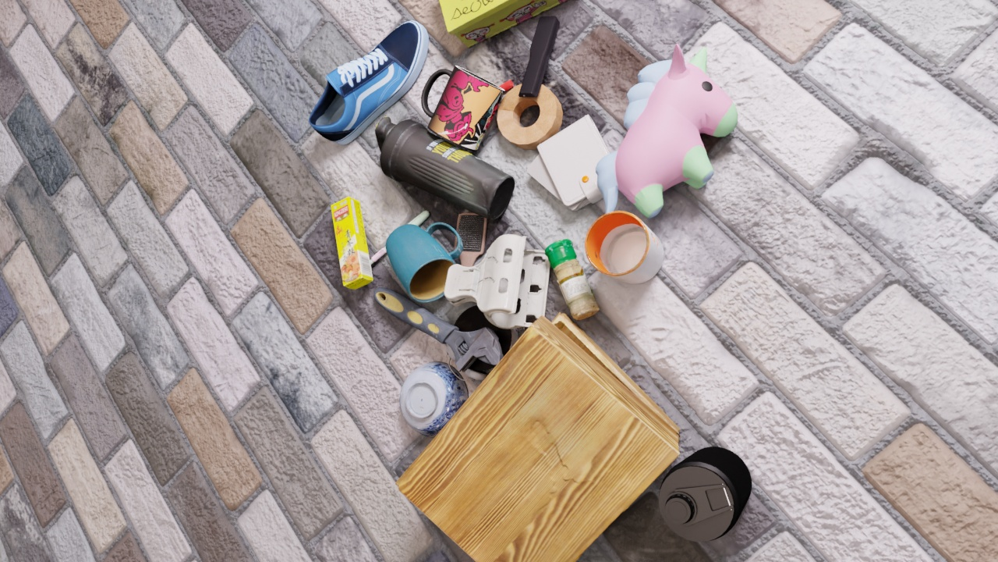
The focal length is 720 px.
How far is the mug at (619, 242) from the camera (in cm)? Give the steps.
Opposite edges: (584, 247), (663, 247)
True size parallel to the image plane ≈ 10.3 cm
Size in the image = 663 - 584 = 79 px
Depth = focal length · true size / size in the image = 720 · 10.3 / 79 = 93.9 cm
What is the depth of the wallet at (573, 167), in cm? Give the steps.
Opposite edges: (529, 174), (598, 130)
True size parallel to the image plane ≈ 11.7 cm
Size in the image = √((598 - 529)² + (174 - 130)²) = 82 px
Depth = focal length · true size / size in the image = 720 · 11.7 / 82 = 102.7 cm
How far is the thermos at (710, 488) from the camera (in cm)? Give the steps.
Opposite edges: (706, 447), (706, 541)
True size parallel to the image plane ≈ 10.7 cm
Size in the image = 541 - 447 = 94 px
Depth = focal length · true size / size in the image = 720 · 10.7 / 94 = 82.0 cm
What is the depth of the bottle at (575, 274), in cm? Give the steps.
Opposite edges: (555, 241), (587, 318)
True size parallel to the image plane ≈ 11.5 cm
Size in the image = √((587 - 555)² + (318 - 241)²) = 83 px
Depth = focal length · true size / size in the image = 720 · 11.5 / 83 = 99.8 cm
